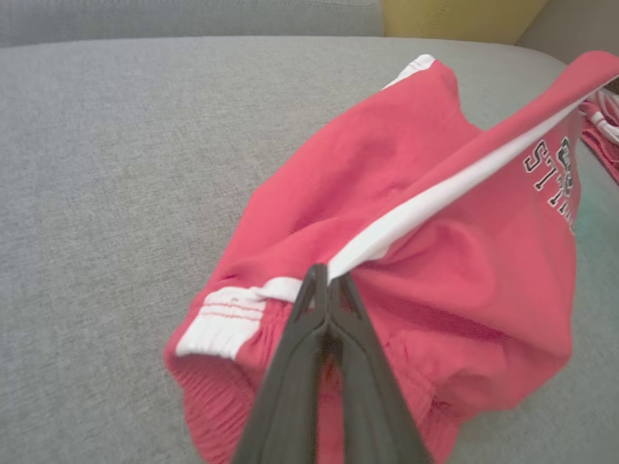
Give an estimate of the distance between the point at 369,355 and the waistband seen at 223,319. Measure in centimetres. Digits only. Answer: 5.4
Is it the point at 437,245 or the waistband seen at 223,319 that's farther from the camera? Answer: point at 437,245
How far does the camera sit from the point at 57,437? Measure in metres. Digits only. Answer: 0.110
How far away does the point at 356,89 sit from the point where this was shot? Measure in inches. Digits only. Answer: 10.6
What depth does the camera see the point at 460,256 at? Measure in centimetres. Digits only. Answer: 11.9
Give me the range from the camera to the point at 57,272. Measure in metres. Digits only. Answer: 0.139
